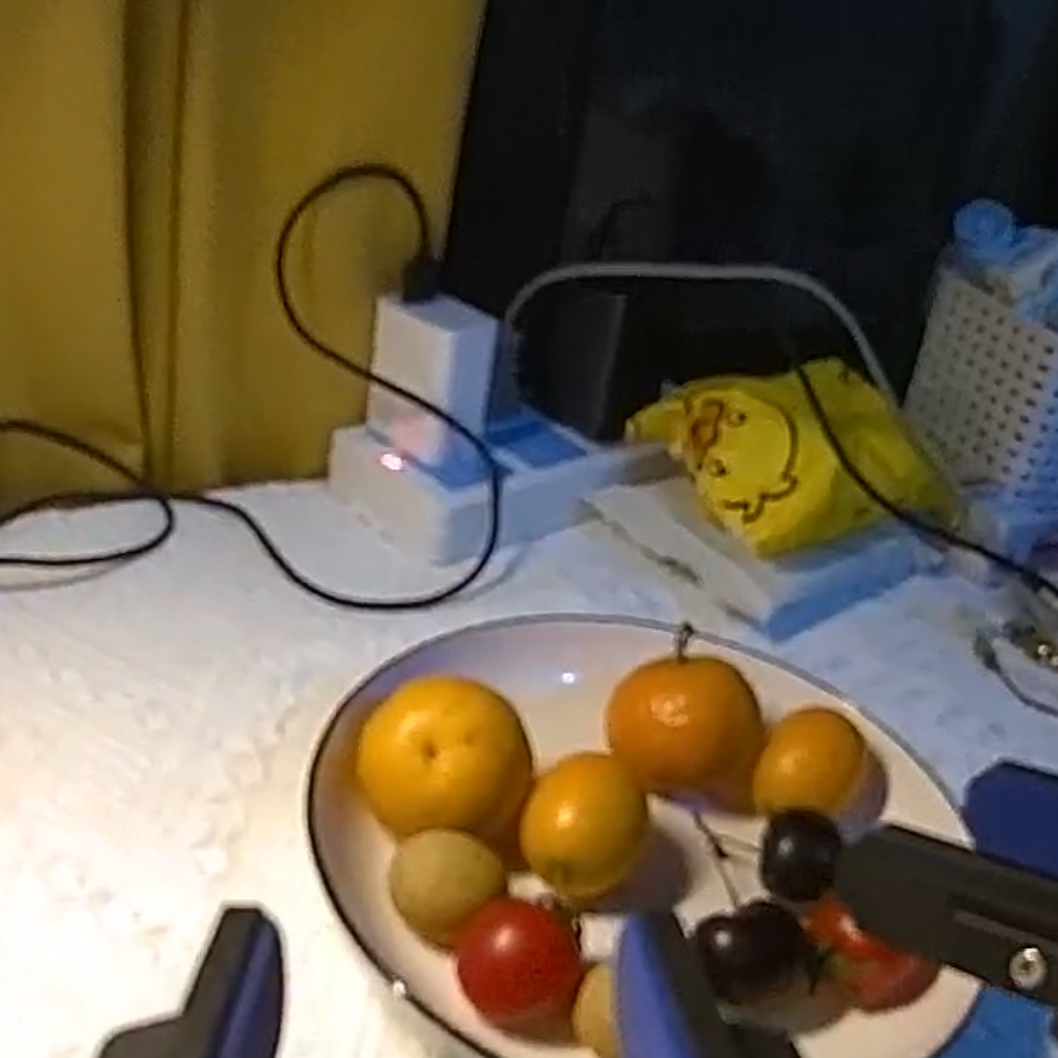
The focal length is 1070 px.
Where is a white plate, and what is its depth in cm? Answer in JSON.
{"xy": [557, 672], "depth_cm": 32.0}
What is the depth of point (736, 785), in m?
0.290
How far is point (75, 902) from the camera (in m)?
0.248
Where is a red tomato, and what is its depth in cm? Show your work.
Location: (519, 963)
Opposite edges: (501, 899), (534, 1018)
Size in the image = √((534 − 501)² + (1018 − 899)²) = 123 px
Physical size ≈ 2.7 cm
Distance = focal length × physical size / size in the image = 1070 × 2.7 / 123 = 23.5 cm
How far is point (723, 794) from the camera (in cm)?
29.4
